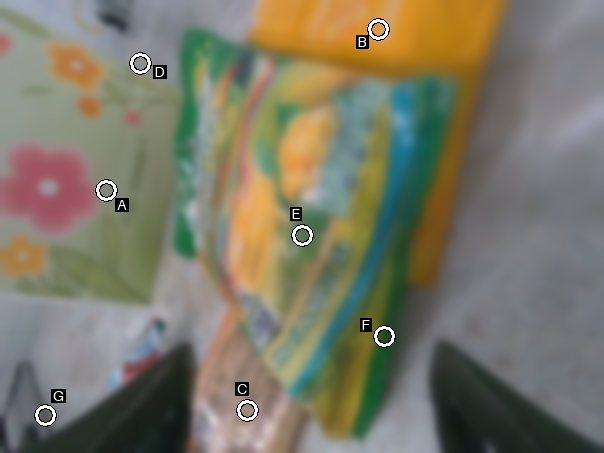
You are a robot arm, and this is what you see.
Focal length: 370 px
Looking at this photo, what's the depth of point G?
approximately 48.8 centimeters
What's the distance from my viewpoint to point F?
approximately 12.5 centimeters
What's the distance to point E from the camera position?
approximately 11.6 centimeters
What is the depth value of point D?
approximately 55.0 centimeters
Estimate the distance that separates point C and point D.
approximately 54.9 centimeters
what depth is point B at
approximately 12.2 centimeters
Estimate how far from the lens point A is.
approximately 29.1 centimeters
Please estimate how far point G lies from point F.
approximately 56.4 centimeters
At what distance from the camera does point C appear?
approximately 17.2 centimeters
